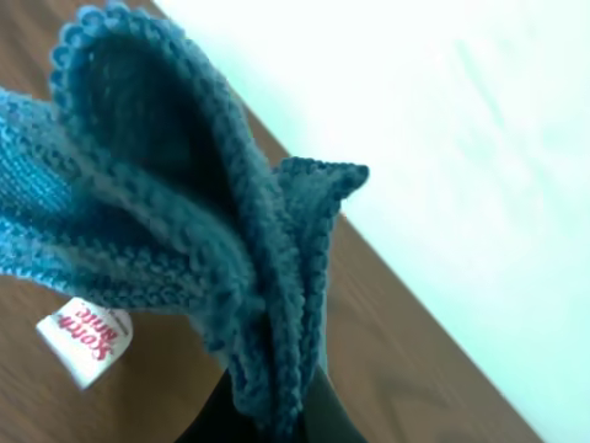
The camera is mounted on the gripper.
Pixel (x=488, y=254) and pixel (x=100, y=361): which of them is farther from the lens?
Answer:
pixel (x=488, y=254)
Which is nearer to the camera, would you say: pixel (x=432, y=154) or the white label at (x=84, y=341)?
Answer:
the white label at (x=84, y=341)
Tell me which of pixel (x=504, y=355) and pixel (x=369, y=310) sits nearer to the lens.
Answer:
pixel (x=369, y=310)
